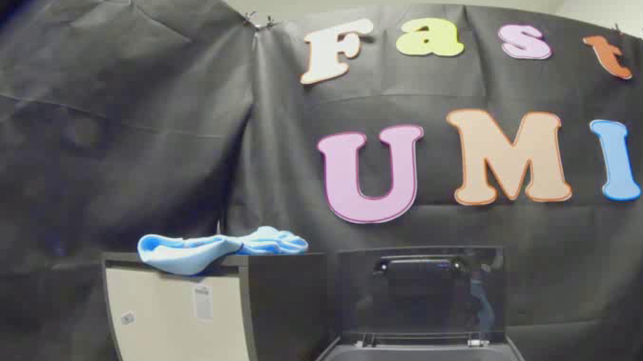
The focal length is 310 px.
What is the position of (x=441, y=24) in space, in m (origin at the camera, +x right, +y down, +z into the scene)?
(0.368, -0.685, 0.950)

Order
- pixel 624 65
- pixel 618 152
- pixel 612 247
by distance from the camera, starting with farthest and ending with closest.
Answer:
pixel 624 65 > pixel 618 152 > pixel 612 247

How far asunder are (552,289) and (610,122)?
2.083 feet

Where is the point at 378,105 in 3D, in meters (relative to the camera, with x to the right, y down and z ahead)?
(0.157, -0.266, 0.914)

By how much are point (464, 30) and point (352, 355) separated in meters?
1.171

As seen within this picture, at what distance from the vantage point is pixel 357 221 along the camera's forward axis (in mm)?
841

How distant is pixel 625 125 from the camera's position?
62.4 cm

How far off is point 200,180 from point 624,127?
4.193 feet

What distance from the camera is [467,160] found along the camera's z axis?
0.747m

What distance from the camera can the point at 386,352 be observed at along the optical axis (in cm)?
50.5

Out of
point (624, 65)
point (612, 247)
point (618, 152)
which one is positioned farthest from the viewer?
point (624, 65)

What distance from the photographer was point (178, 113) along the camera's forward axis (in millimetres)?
803

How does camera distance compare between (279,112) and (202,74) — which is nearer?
(202,74)

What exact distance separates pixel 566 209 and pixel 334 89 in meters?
0.811

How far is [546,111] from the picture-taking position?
2.379ft

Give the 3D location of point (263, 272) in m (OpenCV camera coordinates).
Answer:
(-0.081, 0.134, 0.394)

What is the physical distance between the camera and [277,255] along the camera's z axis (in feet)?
1.425

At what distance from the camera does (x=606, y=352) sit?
0.457m

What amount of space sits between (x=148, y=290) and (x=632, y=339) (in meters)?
1.202

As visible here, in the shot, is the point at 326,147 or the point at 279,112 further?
the point at 279,112

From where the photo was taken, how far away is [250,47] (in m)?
1.111

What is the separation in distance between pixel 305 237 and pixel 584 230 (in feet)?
2.585

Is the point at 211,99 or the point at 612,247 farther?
the point at 211,99
